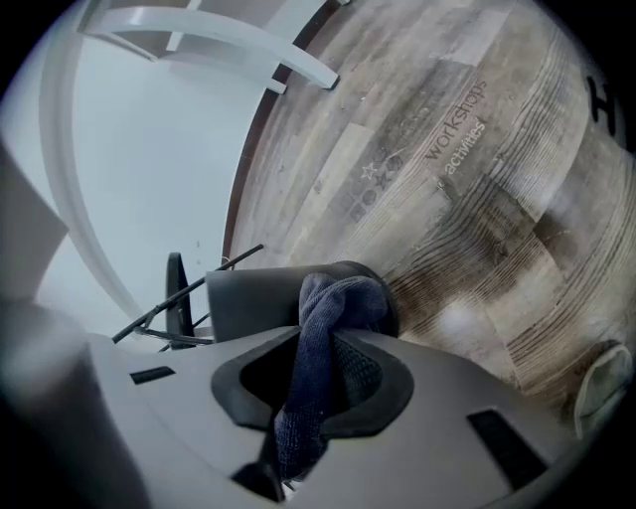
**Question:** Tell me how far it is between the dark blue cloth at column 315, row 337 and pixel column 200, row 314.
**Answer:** 116.4 in.

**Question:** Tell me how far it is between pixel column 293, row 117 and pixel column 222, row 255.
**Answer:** 56.3 in.

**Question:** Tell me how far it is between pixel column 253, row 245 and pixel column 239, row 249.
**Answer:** 14.3 in.

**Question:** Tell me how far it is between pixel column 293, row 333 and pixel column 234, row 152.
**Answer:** 45.3 in.

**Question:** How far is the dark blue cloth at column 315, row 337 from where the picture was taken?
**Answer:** 3.7 in.

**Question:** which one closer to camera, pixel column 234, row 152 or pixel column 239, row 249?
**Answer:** Pixel column 234, row 152.

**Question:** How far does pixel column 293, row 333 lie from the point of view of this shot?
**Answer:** 3.7 in.

